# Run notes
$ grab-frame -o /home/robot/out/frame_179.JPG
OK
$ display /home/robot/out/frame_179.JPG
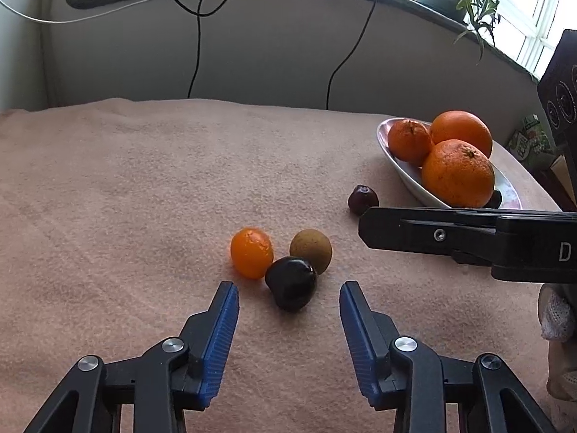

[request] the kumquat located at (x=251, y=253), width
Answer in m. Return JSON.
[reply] {"answer_m": 0.026}
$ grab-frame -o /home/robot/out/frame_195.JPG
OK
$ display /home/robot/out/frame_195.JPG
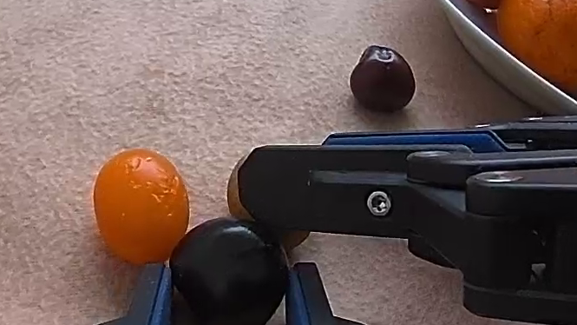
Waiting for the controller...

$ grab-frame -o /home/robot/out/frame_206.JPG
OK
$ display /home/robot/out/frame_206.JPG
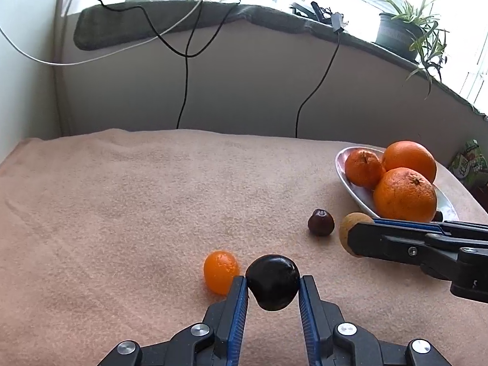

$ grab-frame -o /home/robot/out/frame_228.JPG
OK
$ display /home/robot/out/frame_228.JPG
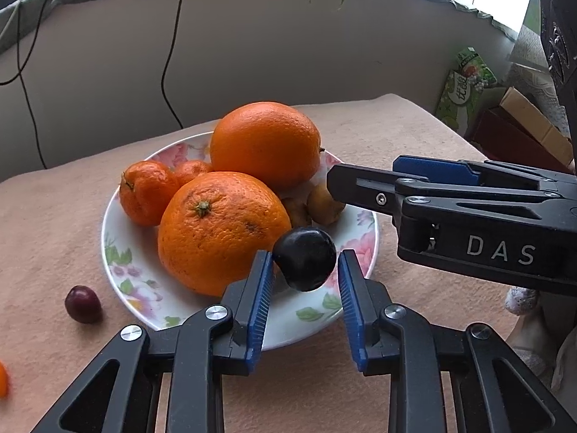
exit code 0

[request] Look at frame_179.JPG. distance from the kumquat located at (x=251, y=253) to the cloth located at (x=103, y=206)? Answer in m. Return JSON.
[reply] {"answer_m": 0.112}
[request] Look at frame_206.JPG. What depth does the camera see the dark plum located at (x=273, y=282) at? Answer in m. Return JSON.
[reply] {"answer_m": 0.114}
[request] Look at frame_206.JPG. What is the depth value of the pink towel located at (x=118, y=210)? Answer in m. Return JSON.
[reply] {"answer_m": 0.185}
